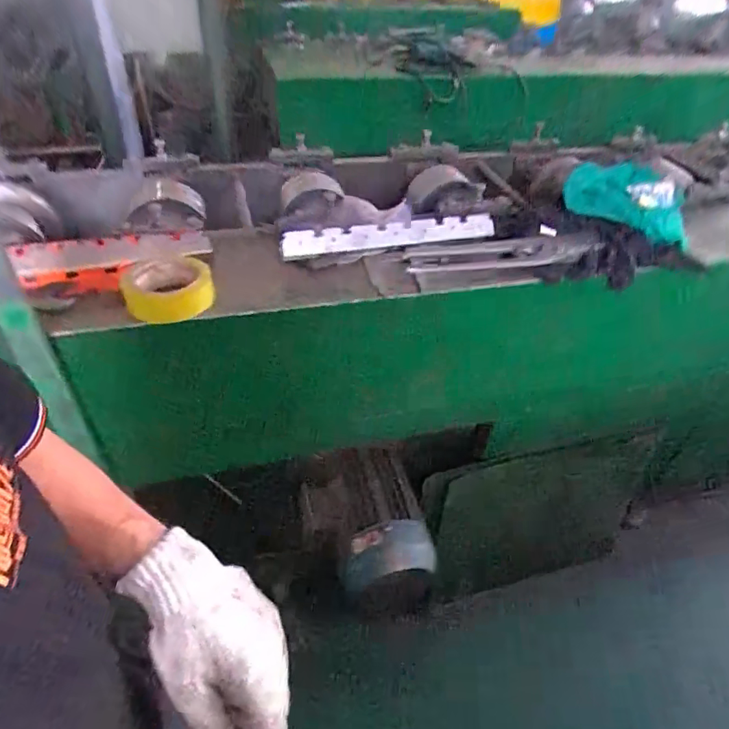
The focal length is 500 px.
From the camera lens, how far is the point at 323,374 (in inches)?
32.93

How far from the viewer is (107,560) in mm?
354

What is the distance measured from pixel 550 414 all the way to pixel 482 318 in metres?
0.378

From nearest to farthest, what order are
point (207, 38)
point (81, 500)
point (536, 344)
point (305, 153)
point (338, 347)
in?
point (81, 500)
point (338, 347)
point (536, 344)
point (305, 153)
point (207, 38)

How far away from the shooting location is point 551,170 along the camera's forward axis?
106.6 cm

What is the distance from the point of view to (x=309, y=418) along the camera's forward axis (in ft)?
2.986

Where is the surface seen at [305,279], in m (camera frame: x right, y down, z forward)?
(-0.088, -0.127, 0.747)

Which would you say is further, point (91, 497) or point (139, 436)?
point (139, 436)

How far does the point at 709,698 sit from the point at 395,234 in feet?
5.623

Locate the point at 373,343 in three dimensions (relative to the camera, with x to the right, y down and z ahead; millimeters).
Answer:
(14, -34, 805)

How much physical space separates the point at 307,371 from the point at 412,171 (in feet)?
1.874

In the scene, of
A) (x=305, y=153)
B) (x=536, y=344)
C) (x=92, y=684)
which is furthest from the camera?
(x=305, y=153)

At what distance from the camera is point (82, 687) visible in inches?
10.83

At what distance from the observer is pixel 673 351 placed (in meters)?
1.009

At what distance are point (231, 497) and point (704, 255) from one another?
1.028 meters

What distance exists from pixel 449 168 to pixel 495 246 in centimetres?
32.3

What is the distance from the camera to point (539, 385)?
981 mm

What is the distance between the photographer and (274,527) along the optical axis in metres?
1.009

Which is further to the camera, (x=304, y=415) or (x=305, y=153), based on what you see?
(x=305, y=153)

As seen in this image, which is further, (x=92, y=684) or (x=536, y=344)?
(x=536, y=344)

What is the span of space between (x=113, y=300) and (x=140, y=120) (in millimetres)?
983

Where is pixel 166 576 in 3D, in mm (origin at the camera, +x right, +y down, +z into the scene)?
(-139, 149, 353)

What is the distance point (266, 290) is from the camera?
0.774 m
